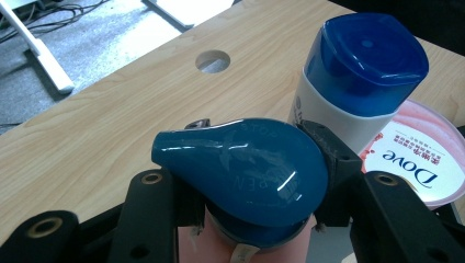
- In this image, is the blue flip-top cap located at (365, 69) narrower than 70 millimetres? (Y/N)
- Y
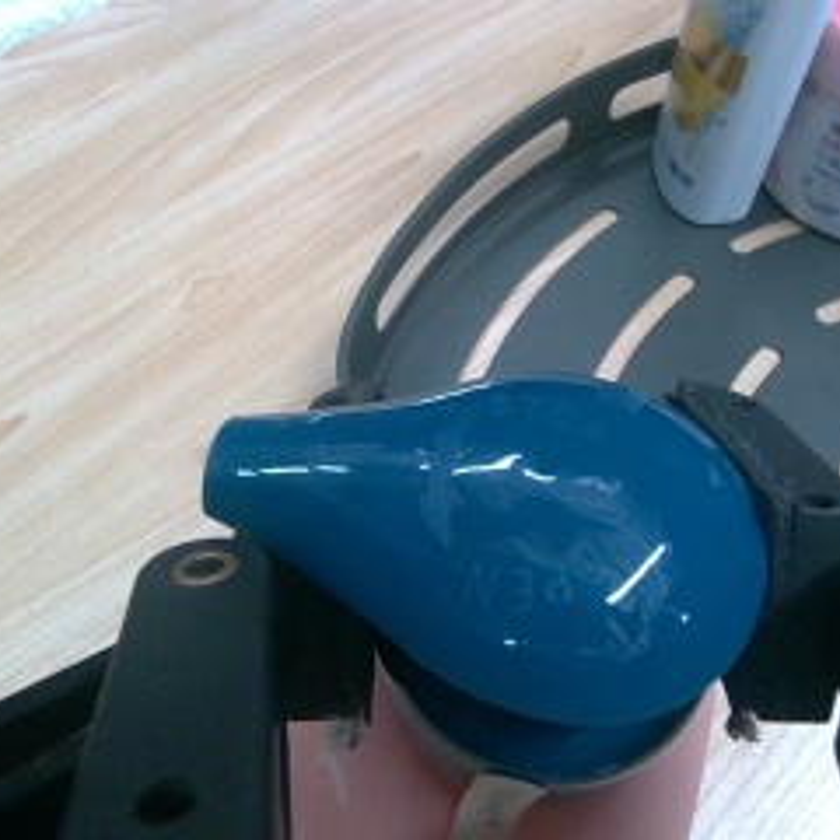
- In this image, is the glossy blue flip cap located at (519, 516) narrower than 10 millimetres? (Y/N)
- N
